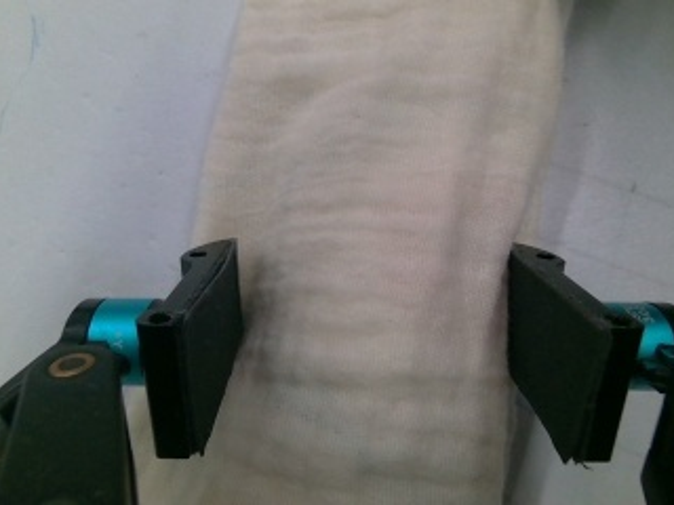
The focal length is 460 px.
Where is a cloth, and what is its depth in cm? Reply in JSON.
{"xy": [382, 211], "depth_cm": 8.8}
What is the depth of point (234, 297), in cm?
8.5
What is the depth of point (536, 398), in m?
0.076
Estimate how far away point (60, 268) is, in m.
0.107
